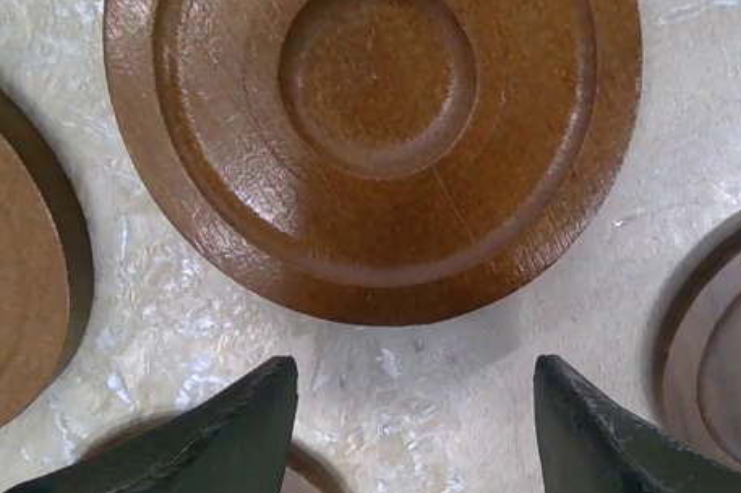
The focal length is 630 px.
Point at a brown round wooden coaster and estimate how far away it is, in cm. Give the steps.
Location: (373, 67)
Opposite edges: (112, 96), (638, 96)
Apparent size = 638 − 112 = 526 px
Actual size ≈ 10.9 cm
Depth = focal length × actual size ÷ apparent size = 630 × 10.9 ÷ 526 = 13.1 cm
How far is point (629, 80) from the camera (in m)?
0.130
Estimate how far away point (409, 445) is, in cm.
17.4
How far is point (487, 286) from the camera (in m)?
0.145
